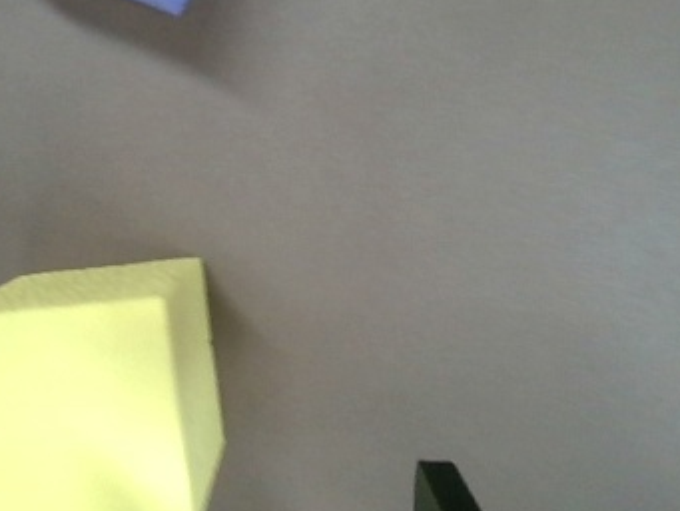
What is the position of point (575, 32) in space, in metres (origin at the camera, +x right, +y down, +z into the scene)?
(0.069, -0.066, 0.237)

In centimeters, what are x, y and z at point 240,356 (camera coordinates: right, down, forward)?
(-3.3, 3.2, 25.0)

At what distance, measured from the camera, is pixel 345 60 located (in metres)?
0.236

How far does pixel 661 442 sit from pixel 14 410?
0.194 metres

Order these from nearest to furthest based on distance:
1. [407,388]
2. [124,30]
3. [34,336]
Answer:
[34,336] → [124,30] → [407,388]

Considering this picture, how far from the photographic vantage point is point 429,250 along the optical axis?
0.246 m

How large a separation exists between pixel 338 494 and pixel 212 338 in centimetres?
6.5

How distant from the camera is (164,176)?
0.240 metres

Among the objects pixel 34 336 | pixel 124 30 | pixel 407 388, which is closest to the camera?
pixel 34 336

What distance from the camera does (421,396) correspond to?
253 mm

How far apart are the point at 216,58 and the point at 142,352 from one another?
0.098m

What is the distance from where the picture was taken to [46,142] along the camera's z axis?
9.34 inches

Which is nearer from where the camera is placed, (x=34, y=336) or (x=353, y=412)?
(x=34, y=336)

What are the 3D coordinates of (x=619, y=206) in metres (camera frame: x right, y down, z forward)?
(0.083, -0.015, 0.245)

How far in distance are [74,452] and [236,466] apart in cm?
7.6

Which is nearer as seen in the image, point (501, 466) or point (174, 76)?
point (174, 76)

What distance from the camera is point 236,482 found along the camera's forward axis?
0.257 meters

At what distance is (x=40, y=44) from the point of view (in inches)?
9.14

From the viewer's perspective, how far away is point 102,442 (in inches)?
7.46

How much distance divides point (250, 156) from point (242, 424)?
0.285ft

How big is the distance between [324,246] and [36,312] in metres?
0.094

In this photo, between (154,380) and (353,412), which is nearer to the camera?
(154,380)

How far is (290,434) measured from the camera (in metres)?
0.254
